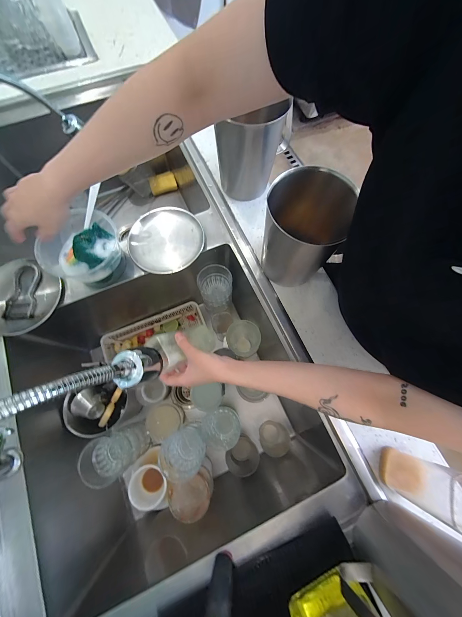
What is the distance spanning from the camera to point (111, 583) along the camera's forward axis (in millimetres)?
432

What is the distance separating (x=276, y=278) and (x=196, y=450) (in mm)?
411

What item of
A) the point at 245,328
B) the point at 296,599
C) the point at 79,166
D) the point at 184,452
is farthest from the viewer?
the point at 245,328

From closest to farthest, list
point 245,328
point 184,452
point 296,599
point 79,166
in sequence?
point 79,166 < point 296,599 < point 184,452 < point 245,328

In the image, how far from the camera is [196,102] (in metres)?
0.23

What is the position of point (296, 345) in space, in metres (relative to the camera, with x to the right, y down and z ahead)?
(0.125, 0.072, 0.438)

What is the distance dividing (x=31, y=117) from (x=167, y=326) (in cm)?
69.0

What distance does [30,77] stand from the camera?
25.82 inches

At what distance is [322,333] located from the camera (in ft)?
1.48

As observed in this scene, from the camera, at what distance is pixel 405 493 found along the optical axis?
333mm

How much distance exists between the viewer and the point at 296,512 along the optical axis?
0.37m

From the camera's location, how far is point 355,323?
37.9cm

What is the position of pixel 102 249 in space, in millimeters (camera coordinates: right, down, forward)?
(-258, -117, 458)

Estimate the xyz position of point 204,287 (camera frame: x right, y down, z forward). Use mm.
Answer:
(-69, -55, 605)

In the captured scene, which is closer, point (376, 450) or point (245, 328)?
point (376, 450)

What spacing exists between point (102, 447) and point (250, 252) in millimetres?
525

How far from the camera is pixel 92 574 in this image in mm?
433

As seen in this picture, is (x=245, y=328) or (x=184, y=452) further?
(x=245, y=328)

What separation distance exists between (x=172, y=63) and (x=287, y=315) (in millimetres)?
385

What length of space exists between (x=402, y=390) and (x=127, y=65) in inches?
41.88

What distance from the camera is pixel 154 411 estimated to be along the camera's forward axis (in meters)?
0.59

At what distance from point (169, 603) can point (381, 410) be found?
0.42 m
